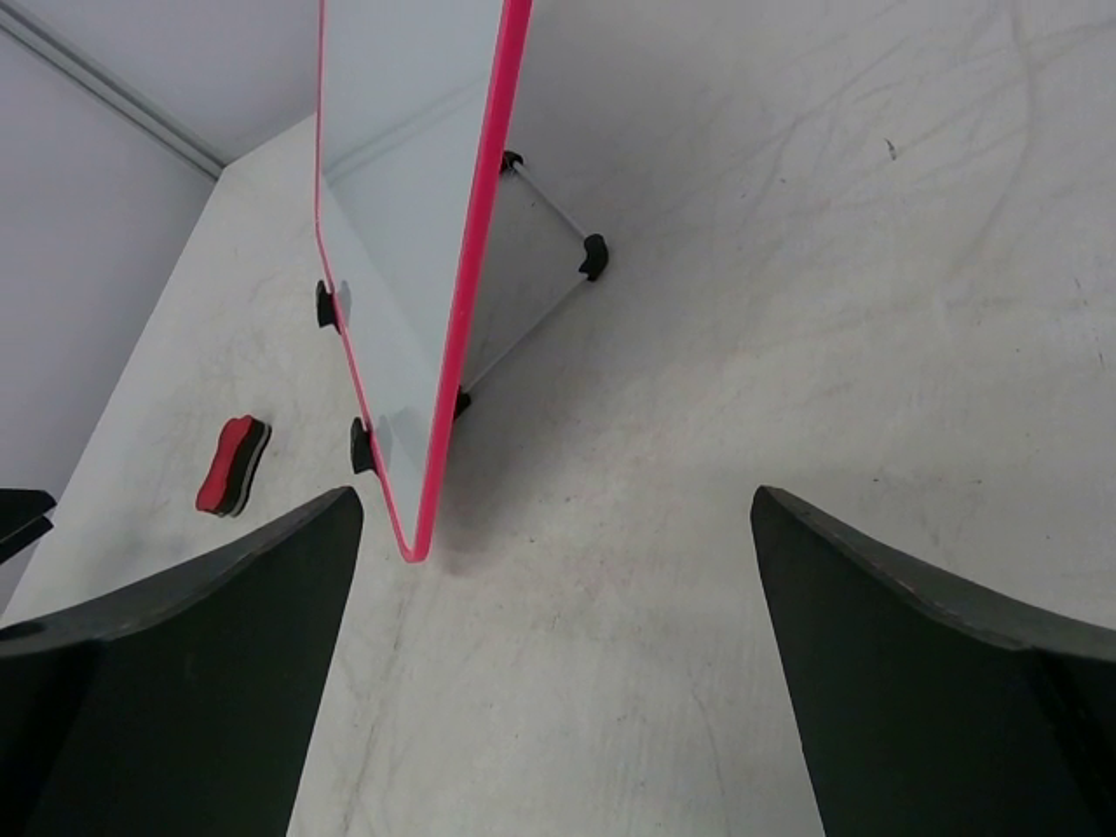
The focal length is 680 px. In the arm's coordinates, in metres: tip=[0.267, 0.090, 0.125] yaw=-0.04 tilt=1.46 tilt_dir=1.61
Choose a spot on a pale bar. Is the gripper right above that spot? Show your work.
Pale bar: pixel (537, 323)
Where the gripper would land: (754, 625)
Offset right in the image: about -0.091 m
Offset up in the image: about 0.173 m
Image right, in the arm's axes = (cos(yaw), sin(yaw)) = (cos(-0.04), sin(-0.04)) = (0.999, -0.040)
Image up, in the arm's axes = (-sin(yaw), cos(yaw)) = (0.040, 0.999)
Move = offset right * image right + offset up * image up = -0.091 * (0.999, -0.040) + 0.173 * (0.040, 0.999) = (-0.084, 0.176) m
Goal = tip + move = (0.267, 0.090) + (-0.084, 0.176) = (0.183, 0.266) m
Length of the move = sqrt((-0.084)^2 + 0.176^2) = 0.195 m
Lined up (within 0.02 m)? 0.195 >= 0.02, so no
